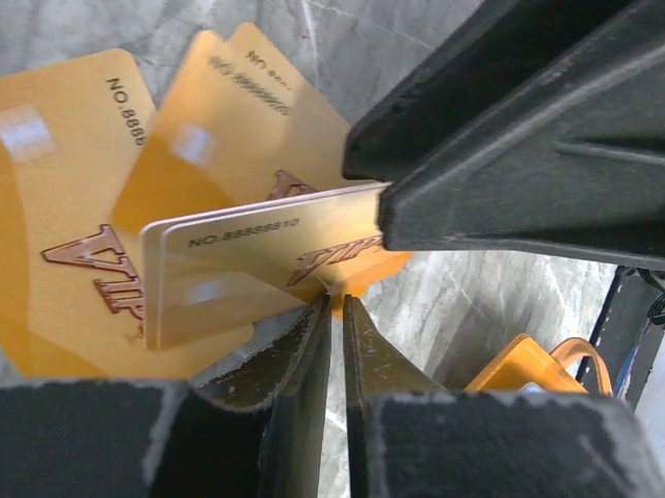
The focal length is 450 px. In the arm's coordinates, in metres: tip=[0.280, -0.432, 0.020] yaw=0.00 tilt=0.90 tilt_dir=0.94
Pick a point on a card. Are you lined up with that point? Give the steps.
Card: at (29, 137)
Where the gripper would land if lowered vertically: (327, 300)
Error right in the picture ≈ -0.078 m
Error up in the picture ≈ 0.051 m
Picture right, in the arm's axes = (cos(yaw), sin(yaw)) = (cos(0.00), sin(0.00)) = (1.000, 0.000)
Picture up, in the arm's axes = (-sin(yaw), cos(yaw)) = (0.000, 1.000)
Move = error right × picture right + error up × picture up = -0.078 × (1.000, 0.000) + 0.051 × (0.000, 1.000) = (-0.078, 0.051) m
Goal = tip + move = (0.280, -0.432) + (-0.078, 0.051) = (0.202, -0.381) m
Distance to move = √((-0.078)² + 0.051²) = 0.093 m
Lined up (within 0.02 m)? 0.093 ≥ 0.02, so no
